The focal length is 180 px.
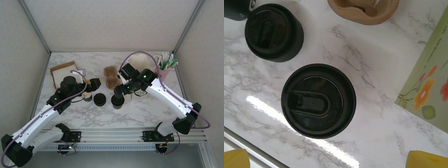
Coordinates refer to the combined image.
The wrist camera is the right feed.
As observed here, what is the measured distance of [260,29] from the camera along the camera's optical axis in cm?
27.3

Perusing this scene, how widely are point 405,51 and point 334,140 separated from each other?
0.640 ft

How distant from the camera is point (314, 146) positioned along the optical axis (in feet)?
1.062

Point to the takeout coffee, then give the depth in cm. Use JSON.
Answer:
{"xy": [318, 100], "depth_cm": 19.5}

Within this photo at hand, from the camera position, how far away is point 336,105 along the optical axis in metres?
0.195

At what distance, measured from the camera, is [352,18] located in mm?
265

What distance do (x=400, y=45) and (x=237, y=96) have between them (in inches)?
12.15

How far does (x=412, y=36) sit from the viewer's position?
30.5 cm

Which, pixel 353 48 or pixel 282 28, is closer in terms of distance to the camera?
pixel 282 28

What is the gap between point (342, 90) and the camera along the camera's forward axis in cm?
19.5

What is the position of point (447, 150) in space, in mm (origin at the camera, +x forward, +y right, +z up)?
(306, 186, -112)

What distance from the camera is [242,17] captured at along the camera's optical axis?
0.301 metres

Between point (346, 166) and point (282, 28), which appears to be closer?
point (282, 28)

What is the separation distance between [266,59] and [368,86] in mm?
175

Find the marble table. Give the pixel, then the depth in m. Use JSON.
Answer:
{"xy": [386, 124], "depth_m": 0.313}

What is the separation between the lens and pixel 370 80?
0.312 m

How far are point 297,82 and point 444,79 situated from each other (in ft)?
0.484

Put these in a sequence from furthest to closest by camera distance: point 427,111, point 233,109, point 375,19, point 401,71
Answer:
point 233,109 > point 401,71 > point 375,19 > point 427,111

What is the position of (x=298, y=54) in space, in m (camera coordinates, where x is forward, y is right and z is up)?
(0.320, -0.067, 0.053)
